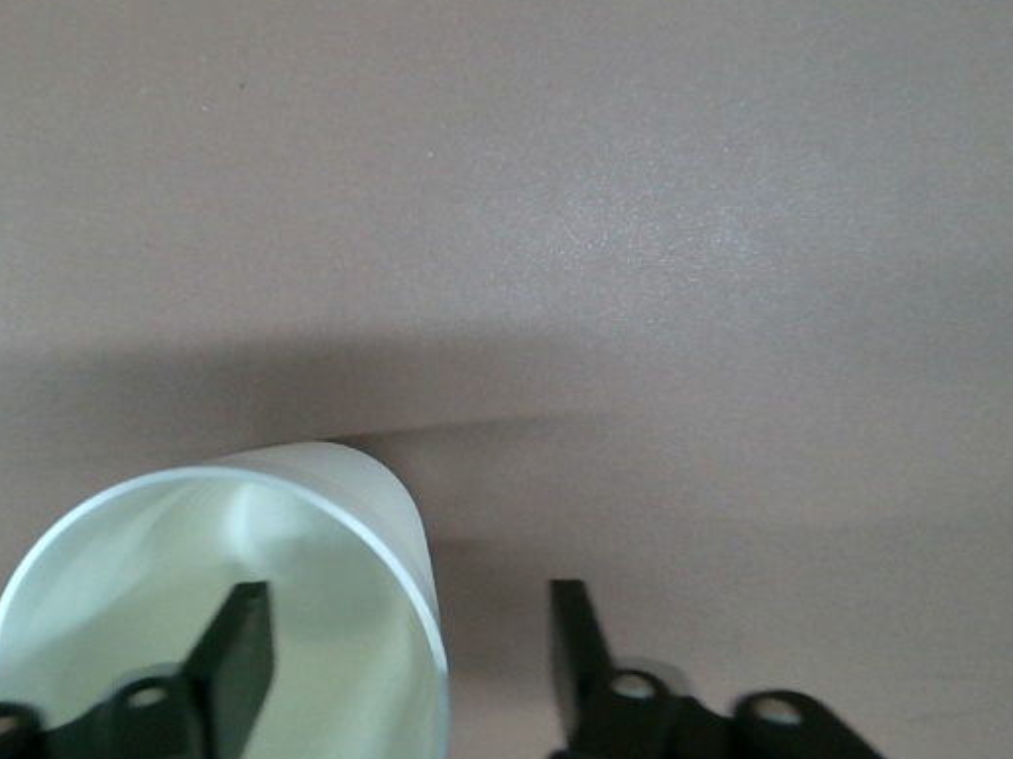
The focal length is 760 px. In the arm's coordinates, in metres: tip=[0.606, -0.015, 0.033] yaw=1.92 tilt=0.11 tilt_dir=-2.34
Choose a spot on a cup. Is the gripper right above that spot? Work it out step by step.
Cup: at (119, 608)
Where the gripper would land: (423, 558)
Error right in the picture ≈ -0.062 m
Error up in the picture ≈ 0.003 m
Picture right, in the arm's axes = (cos(yaw), sin(yaw)) = (cos(1.92), sin(1.92)) = (-0.342, 0.940)
Picture up, in the arm's axes = (-sin(yaw), cos(yaw)) = (-0.940, -0.342)
Move = error right × picture right + error up × picture up = -0.062 × (-0.342, 0.940) + 0.003 × (-0.940, -0.342) = (0.018, -0.059) m
Goal = tip + move = (0.606, -0.015) + (0.018, -0.059) = (0.624, -0.074) m
Distance to move = √(0.018² + (-0.059)²) = 0.062 m
Lined up (within 0.02 m)? 0.062 ≥ 0.02, so no
